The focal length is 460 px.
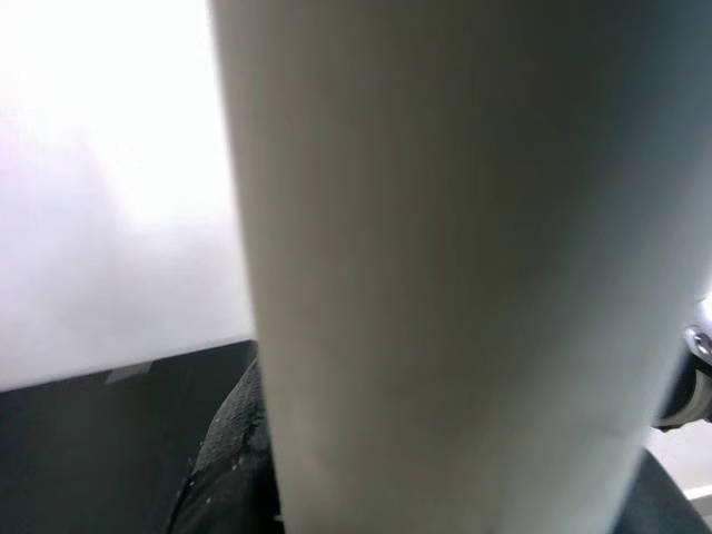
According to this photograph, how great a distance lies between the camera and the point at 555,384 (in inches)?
2.41

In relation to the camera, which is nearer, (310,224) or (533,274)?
(533,274)

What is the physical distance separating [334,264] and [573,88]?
0.137ft

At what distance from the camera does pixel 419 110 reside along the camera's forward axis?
6.5 cm

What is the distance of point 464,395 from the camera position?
60 mm

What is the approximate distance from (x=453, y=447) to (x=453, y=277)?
0.023 metres

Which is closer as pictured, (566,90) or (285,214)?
(566,90)

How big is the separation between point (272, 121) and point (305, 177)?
0.030m

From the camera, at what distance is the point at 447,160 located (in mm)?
63

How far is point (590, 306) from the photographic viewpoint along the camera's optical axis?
0.061 metres

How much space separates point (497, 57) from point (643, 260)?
3.5cm

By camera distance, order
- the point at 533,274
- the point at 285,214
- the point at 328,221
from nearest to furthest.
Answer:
1. the point at 533,274
2. the point at 328,221
3. the point at 285,214

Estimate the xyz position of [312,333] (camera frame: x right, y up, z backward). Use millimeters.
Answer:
(-8, -10, -71)

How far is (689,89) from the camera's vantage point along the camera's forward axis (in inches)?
2.44

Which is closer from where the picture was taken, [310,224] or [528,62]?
[528,62]

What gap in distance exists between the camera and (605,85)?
0.060 m

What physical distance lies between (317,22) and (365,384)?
0.076m

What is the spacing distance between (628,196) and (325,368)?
48 mm

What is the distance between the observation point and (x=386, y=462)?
0.201 ft

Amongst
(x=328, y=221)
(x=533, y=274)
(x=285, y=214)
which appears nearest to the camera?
(x=533, y=274)

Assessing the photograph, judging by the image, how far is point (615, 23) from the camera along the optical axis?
0.061m

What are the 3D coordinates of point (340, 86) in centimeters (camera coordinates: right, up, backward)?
(-0.4, 3.5, -8.6)

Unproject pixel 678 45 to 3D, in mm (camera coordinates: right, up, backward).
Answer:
(42, 30, -61)
